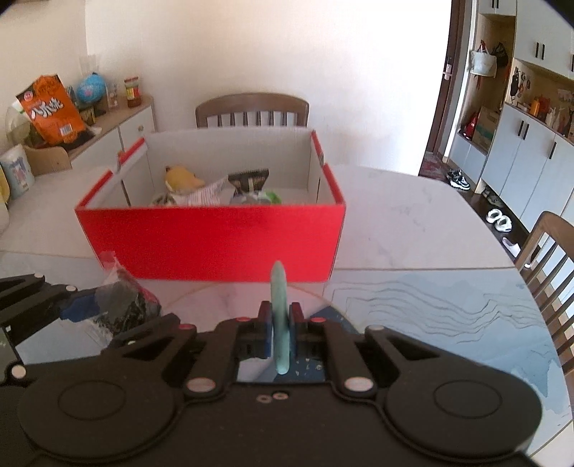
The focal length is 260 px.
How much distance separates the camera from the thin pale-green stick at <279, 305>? 12.4 centimeters, roughly.
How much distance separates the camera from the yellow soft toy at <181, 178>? 37.4 centimeters, roughly.
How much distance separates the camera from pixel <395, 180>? 49.5 centimeters, roughly.
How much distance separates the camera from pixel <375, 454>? 3.5 centimeters, roughly.
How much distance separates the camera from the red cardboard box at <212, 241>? 24.8 centimeters, roughly.
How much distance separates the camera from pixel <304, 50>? 84.0 centimeters, roughly.
